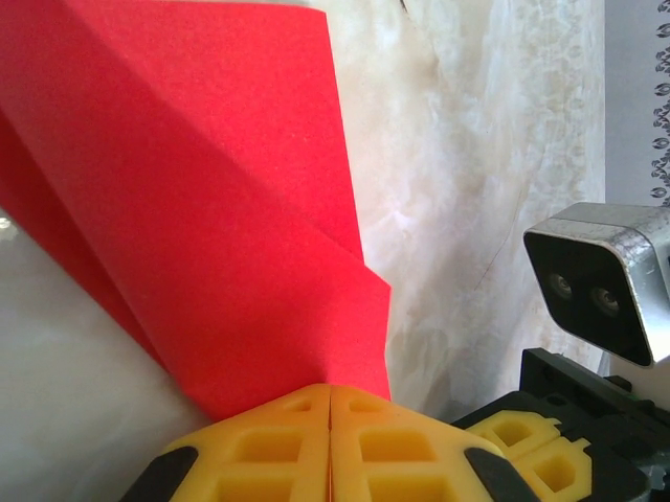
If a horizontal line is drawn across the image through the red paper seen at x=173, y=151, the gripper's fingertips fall below it.
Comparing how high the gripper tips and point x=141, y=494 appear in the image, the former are higher.
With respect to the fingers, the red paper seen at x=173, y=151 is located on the left.
